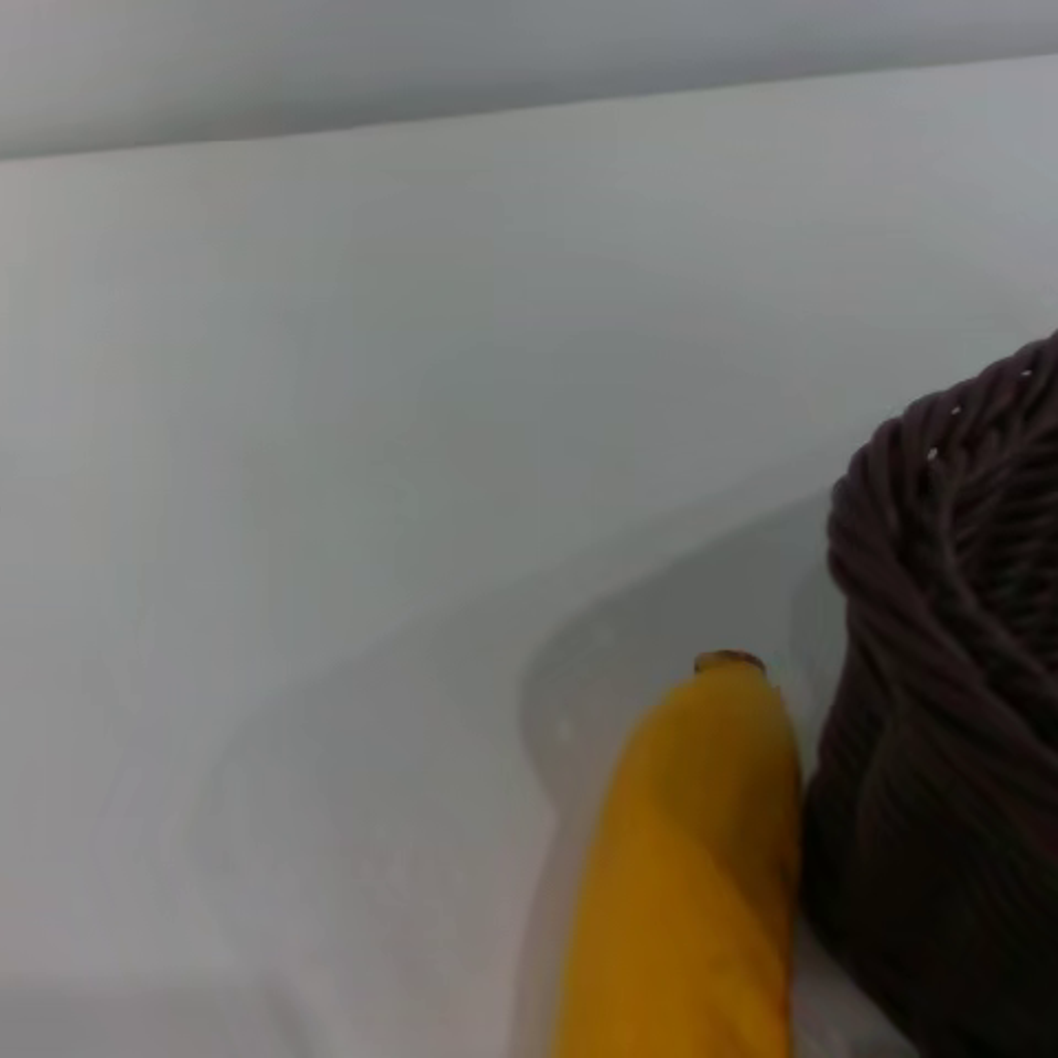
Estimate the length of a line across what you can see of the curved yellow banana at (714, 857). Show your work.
Actual size ≈ 3.8 cm
Edges: (588, 851), (799, 862)
Apparent size = √((799 − 588)² + (862 − 851)²) = 211 px
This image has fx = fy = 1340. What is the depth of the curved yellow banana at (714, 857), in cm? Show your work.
Depth = focal length × actual size ÷ apparent size = 1340 × 3.8 ÷ 211 = 24.1 cm
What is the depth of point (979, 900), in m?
0.208
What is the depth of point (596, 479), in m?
0.346
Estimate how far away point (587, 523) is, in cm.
33.6
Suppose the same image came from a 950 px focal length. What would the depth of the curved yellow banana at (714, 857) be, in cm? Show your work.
Depth = focal length × actual size ÷ apparent size = 950 × 3.8 ÷ 211 = 17.1 cm
